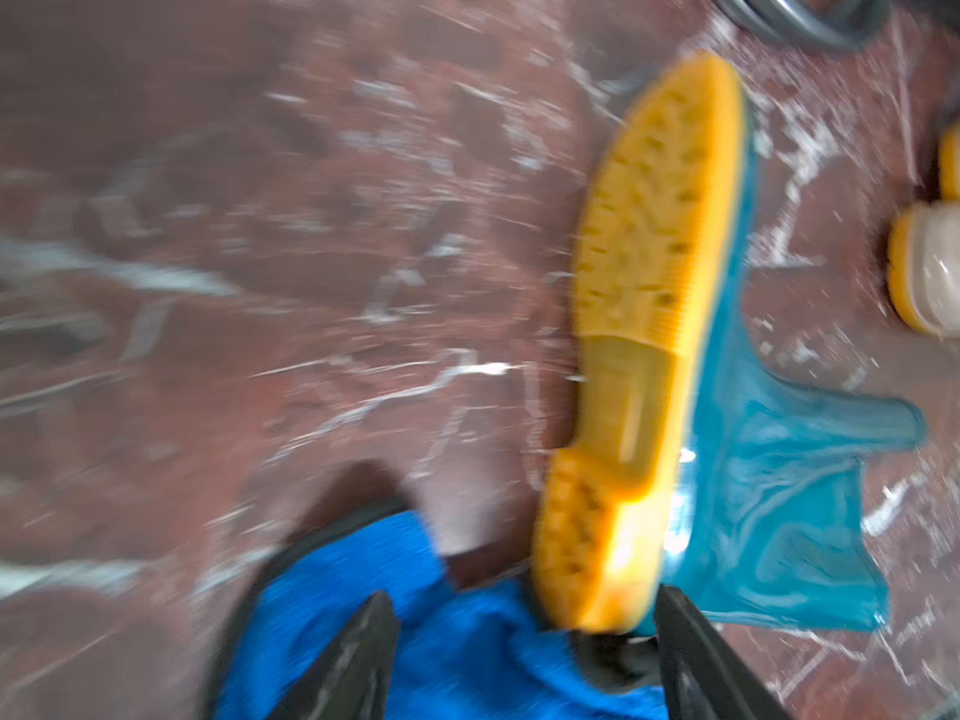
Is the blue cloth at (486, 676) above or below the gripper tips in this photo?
below
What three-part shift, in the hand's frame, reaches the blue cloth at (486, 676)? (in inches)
0.6 in to the left, then 3.4 in down, then 1.3 in forward
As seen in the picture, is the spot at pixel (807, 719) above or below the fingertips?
below
